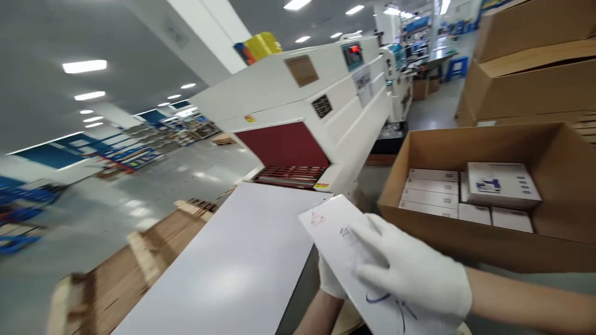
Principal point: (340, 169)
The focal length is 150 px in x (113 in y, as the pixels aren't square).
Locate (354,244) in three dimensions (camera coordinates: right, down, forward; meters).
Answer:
(0.023, 0.169, 0.250)

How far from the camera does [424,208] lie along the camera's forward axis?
0.811 metres

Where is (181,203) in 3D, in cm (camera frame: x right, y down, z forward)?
(-219.3, 61.9, 200.2)

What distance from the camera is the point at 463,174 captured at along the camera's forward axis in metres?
0.894

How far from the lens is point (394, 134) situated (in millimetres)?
1526

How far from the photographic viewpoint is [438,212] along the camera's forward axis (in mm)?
770

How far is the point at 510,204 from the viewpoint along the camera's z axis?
662 millimetres

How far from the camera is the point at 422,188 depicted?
89.8 centimetres

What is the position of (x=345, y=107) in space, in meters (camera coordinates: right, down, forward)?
(0.023, -0.387, 0.689)

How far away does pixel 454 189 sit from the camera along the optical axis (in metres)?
0.852

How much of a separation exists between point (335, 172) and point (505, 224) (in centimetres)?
76.2

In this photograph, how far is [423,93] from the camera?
2663 mm

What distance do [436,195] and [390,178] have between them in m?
0.466

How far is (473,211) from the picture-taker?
0.730 metres

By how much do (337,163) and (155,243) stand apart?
270.2cm

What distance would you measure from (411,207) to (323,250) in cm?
74.0

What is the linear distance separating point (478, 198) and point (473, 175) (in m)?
0.160
